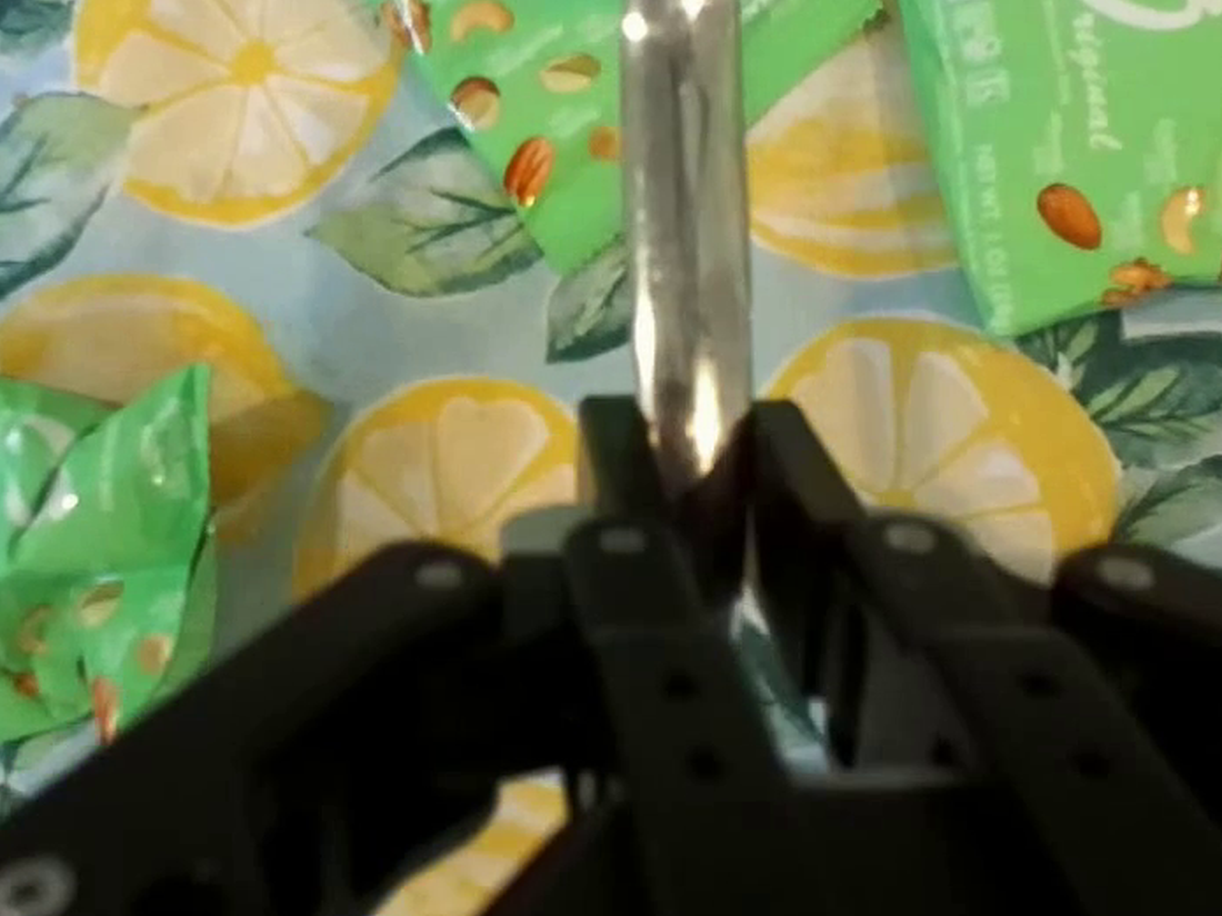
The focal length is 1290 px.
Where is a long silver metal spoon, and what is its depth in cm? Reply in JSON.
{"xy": [688, 145], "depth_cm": 15.9}
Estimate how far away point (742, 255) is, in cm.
16.2
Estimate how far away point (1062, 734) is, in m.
0.092
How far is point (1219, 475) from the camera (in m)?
0.263
